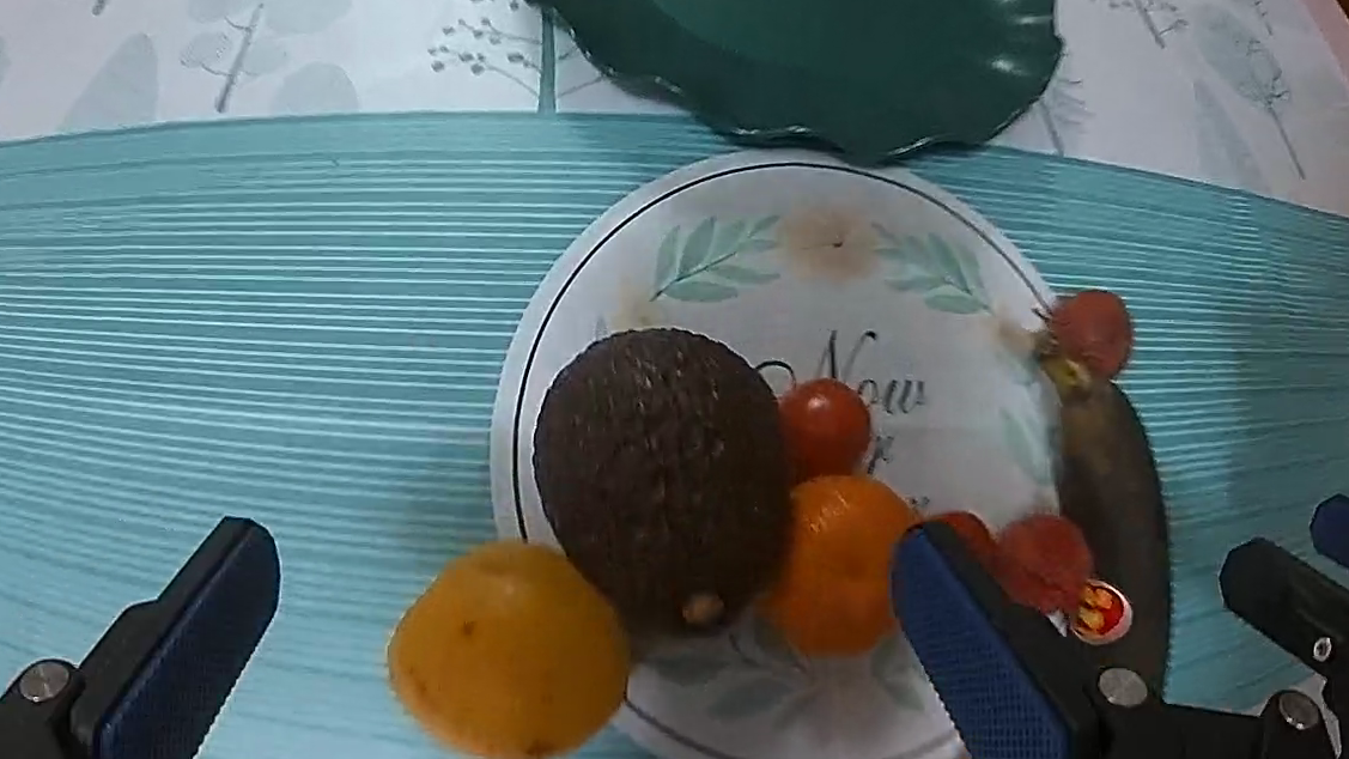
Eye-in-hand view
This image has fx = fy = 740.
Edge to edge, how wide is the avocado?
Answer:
That'd be about 55 mm.
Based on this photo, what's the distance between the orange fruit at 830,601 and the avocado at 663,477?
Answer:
56 mm or so.
